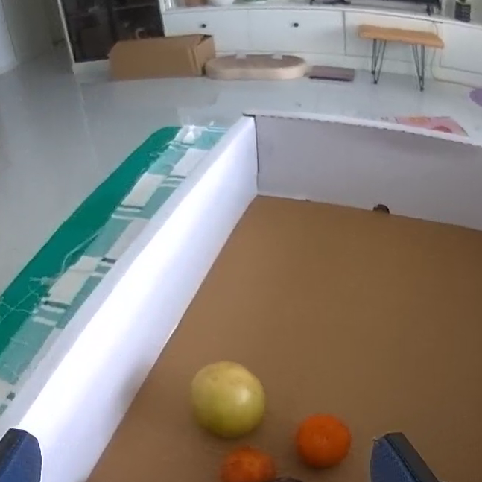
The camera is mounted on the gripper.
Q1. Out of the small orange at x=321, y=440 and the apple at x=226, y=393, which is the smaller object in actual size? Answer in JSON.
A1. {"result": "small orange"}

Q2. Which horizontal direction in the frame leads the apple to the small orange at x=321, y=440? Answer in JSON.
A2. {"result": "right"}

